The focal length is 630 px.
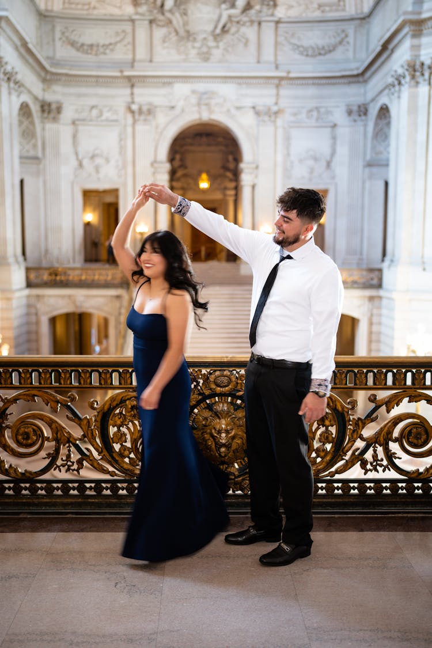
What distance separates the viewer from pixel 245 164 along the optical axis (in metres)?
23.6

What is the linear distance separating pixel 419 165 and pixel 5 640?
17625 millimetres

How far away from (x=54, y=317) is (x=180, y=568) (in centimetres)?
2102

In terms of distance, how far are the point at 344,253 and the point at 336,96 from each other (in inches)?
226

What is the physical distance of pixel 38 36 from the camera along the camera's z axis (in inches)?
890

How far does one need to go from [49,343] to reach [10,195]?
208 inches

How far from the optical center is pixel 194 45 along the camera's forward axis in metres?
22.9

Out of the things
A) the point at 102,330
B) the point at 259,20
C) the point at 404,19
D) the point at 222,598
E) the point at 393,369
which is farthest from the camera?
the point at 102,330

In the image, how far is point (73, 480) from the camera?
4176mm

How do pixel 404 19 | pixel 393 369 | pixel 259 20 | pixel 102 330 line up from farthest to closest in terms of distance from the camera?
pixel 102 330
pixel 259 20
pixel 404 19
pixel 393 369

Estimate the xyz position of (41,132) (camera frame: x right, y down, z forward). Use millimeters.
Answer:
(-6461, -7089, 23234)

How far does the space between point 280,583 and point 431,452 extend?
153 centimetres

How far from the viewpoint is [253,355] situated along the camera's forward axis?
357 cm

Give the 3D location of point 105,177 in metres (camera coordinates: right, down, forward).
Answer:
(-4.19, -5.57, 23.86)

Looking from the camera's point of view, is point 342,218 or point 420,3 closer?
point 420,3

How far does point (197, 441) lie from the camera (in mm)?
4129

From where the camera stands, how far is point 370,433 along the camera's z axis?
13.7 metres

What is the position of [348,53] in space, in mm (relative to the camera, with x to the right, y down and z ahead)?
(4794, -9817, 22797)

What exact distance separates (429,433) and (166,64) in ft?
70.3

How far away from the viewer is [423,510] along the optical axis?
411 cm

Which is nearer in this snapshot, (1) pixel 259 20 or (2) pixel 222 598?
(2) pixel 222 598

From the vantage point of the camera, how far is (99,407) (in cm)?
421

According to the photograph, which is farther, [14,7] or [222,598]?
[14,7]
